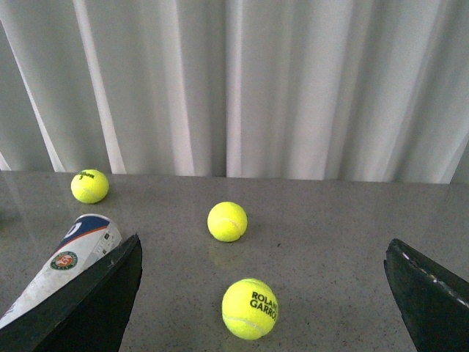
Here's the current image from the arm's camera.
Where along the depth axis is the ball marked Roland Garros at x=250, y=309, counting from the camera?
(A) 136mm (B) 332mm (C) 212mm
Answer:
B
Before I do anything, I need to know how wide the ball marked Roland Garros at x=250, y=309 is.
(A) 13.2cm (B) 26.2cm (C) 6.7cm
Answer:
C
